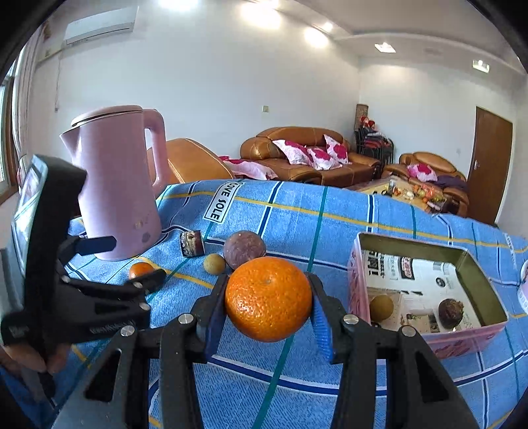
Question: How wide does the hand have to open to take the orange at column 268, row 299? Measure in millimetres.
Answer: 42

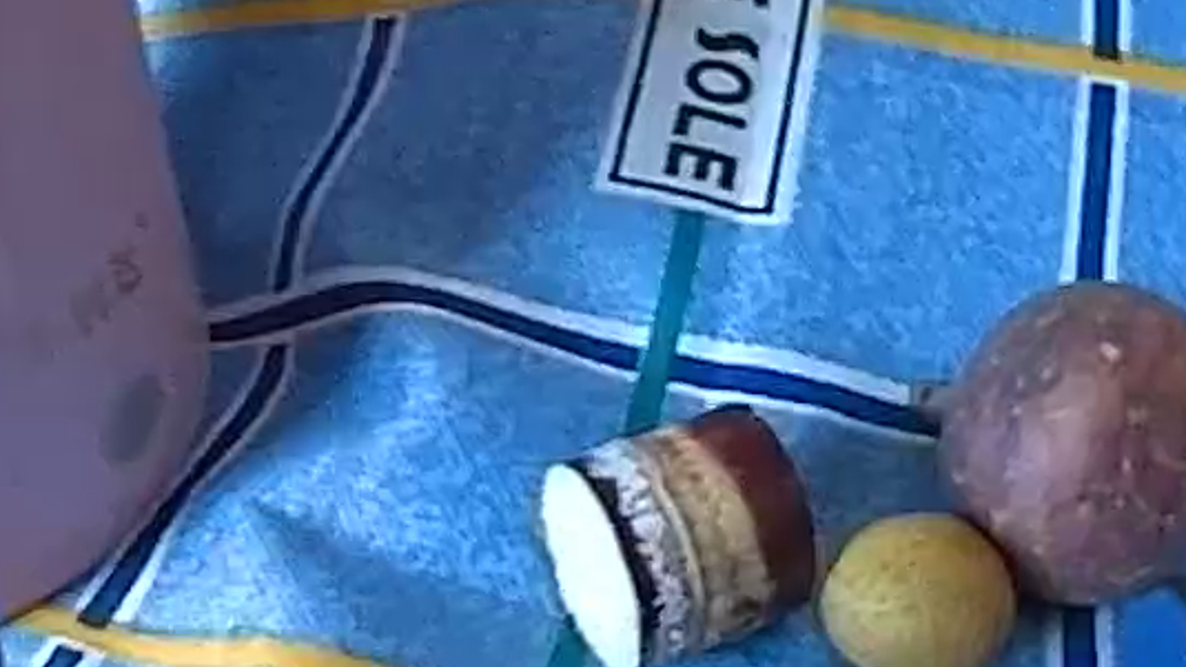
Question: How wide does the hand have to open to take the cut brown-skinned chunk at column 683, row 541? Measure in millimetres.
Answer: 39

